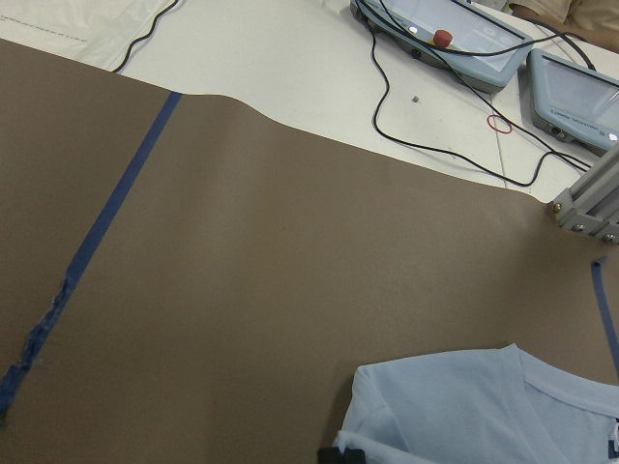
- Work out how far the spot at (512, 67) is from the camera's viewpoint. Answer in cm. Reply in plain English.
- Roughly 75.9 cm.
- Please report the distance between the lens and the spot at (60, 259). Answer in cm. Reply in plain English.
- I'd estimate 28.4 cm.
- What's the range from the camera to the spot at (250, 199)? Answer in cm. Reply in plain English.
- The spot at (250, 199) sits about 35.1 cm away.
